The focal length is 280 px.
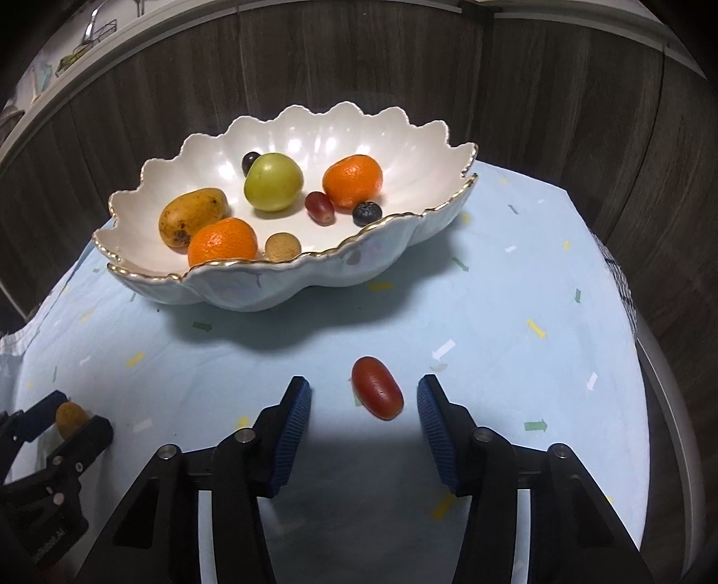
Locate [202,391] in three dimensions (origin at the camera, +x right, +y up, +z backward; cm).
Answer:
(-8.4, -4.3, -12.2)

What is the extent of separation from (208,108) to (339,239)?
42.7cm

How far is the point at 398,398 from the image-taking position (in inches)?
4.40

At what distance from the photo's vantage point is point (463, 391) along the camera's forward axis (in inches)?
4.78

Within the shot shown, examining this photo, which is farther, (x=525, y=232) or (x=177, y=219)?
(x=525, y=232)

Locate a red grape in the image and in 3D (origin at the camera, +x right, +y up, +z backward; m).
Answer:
[376,394], at (0.006, -0.036, -0.113)

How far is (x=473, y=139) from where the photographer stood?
46.8cm

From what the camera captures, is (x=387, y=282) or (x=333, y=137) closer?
(x=387, y=282)

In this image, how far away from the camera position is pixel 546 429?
103mm

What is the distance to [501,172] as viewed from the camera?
28.5 centimetres

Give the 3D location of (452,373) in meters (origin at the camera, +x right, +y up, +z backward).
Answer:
(0.043, -0.031, -0.128)

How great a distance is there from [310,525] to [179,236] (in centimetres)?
19.6

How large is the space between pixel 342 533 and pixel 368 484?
2.4cm

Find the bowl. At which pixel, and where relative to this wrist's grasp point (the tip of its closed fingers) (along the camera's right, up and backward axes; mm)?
(314,274), offset (-20, 50, 24)

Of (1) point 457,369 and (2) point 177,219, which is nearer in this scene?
(1) point 457,369

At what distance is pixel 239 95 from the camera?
0.337m

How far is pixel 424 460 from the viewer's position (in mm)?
103

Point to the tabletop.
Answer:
(493, 314)

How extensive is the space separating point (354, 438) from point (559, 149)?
43.1 centimetres

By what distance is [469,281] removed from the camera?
6.60 inches
